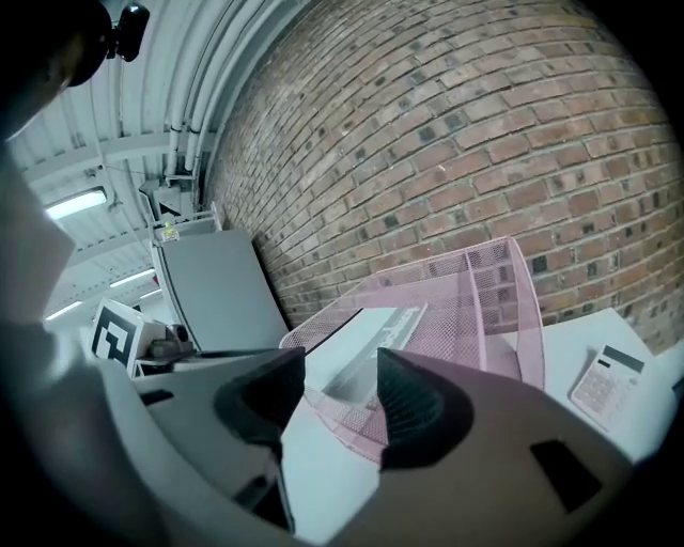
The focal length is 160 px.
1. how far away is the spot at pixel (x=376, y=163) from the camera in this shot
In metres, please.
0.409
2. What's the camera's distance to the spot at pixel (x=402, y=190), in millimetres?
397
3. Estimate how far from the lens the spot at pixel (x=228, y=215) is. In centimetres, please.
115.4
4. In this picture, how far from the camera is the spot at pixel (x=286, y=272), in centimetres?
85.9
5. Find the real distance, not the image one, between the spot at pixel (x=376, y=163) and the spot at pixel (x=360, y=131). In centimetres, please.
12.2
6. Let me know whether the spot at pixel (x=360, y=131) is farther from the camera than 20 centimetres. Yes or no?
yes
